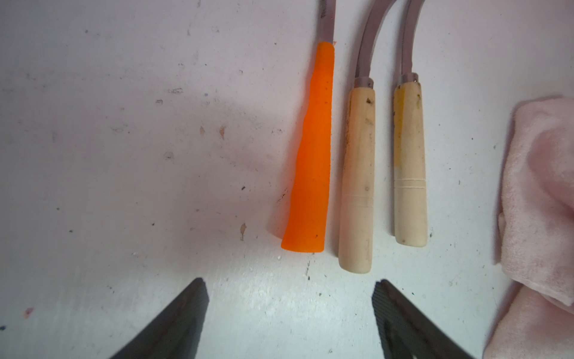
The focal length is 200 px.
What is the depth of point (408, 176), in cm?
16.2
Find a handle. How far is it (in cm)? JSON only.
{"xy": [355, 232], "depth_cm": 14.2}
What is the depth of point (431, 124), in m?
0.199
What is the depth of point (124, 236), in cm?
11.2
